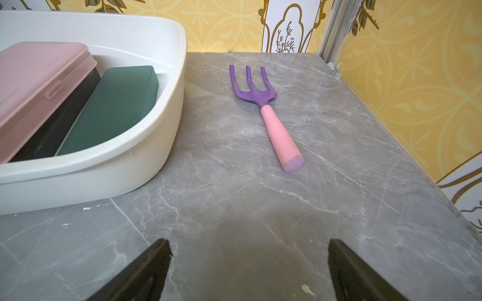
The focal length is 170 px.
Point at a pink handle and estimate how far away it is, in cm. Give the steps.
Position in the image: (290, 157)
Opposite edges: (271, 142), (288, 133)
Span in pixels = √((288 − 271)² + (142 − 133)²) = 19 px
Physical span ≈ 2.3 cm
Depth = focal length × physical span / span in pixels = 170 × 2.3 / 19 = 20.6 cm
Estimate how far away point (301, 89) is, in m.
0.32
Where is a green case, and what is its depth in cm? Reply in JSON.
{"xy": [121, 100], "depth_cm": 21.9}
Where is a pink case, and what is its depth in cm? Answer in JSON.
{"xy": [44, 69], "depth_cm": 19.7}
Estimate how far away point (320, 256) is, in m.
0.15
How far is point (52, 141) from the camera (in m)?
0.19
